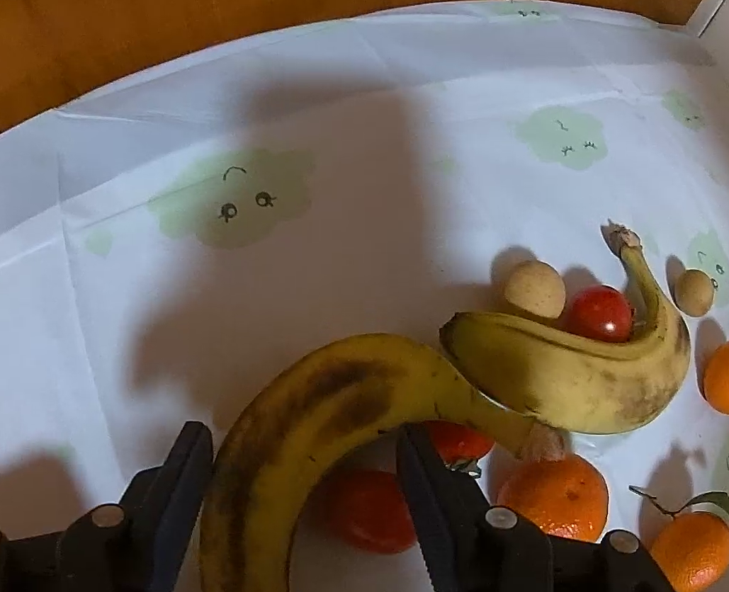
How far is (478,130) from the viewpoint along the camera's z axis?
204 mm

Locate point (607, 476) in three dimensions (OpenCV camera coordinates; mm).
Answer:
(109, 75, 157)

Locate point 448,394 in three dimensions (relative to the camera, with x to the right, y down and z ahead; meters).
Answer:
(0.026, 0.030, 0.130)

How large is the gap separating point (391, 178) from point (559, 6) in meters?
0.26

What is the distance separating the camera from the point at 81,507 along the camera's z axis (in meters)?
0.12

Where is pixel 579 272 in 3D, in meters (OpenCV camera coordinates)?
(0.102, -0.012, 0.188)

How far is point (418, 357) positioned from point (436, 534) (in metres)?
0.06

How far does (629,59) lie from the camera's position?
0.27m

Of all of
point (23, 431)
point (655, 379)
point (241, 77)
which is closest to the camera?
point (23, 431)

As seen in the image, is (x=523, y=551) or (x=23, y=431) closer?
(x=523, y=551)

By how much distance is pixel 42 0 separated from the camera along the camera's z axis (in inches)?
5.08

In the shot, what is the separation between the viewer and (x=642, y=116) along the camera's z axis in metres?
0.25

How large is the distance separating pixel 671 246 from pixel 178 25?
11.94 inches

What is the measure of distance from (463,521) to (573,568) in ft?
0.09

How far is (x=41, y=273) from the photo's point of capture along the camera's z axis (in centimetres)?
14.3

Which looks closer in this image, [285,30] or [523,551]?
[523,551]

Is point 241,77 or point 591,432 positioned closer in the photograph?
point 591,432

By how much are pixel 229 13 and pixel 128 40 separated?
59mm

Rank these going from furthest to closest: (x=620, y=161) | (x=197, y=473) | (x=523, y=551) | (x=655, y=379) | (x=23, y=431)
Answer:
(x=620, y=161) > (x=655, y=379) > (x=23, y=431) > (x=197, y=473) > (x=523, y=551)

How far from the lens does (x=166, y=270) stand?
0.15 m

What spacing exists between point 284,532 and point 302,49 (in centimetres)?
21.9

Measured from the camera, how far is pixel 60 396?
5.09 inches

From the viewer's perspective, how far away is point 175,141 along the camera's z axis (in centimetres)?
17.3
